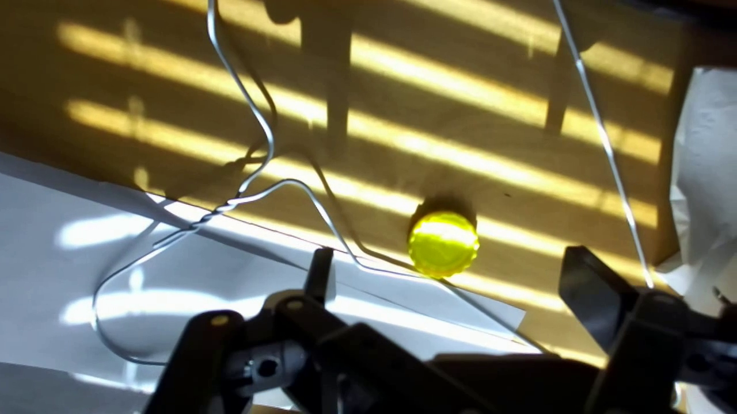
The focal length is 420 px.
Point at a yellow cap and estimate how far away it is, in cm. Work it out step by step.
Location: (444, 237)
Endpoints: (410, 256), (475, 231)
Apparent size = sqrt((475 - 410)^2 + (256 - 231)^2) = 70 px
True size: about 3.1 cm
Distance = focal length * true size / apparent size = 420 * 3.1 / 70 = 18.6 cm
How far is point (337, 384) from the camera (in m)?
0.09
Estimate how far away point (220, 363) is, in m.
0.09
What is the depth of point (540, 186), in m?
0.19
